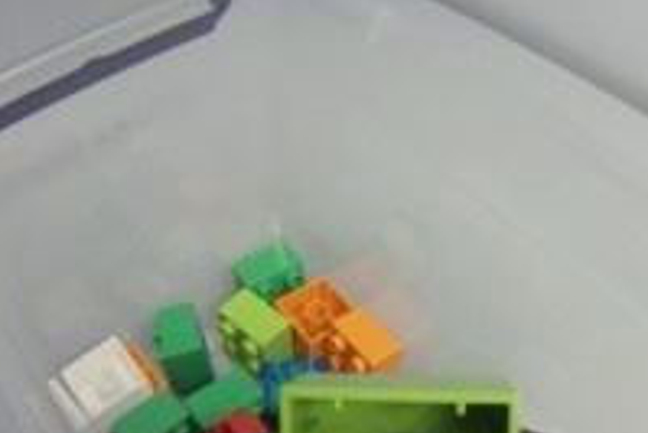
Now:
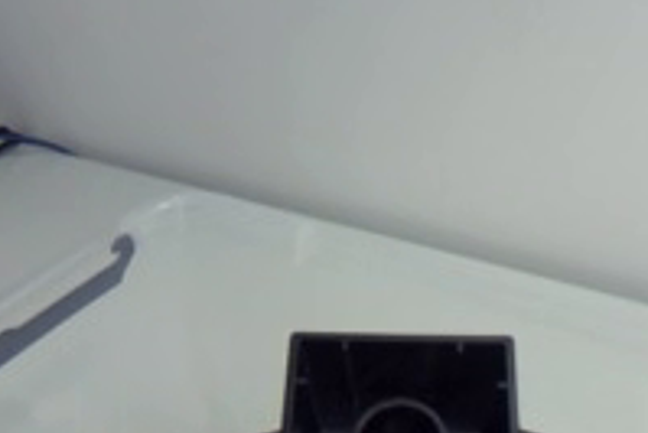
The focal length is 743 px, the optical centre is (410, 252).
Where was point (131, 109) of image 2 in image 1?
out of view
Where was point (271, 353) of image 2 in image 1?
[360, 124]
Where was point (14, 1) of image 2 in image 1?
out of view
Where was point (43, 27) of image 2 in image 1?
out of view
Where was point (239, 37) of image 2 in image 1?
out of view
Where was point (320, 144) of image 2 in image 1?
out of view
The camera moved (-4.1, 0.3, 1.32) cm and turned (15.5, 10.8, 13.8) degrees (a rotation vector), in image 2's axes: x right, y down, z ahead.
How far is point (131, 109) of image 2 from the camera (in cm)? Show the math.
Same point in image 1: out of view, so can't triangulate
Estimated depth ≈ 69.0 cm
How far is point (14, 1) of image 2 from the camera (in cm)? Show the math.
Same point in image 1: out of view, so can't triangulate
Estimated depth ≈ 70.1 cm
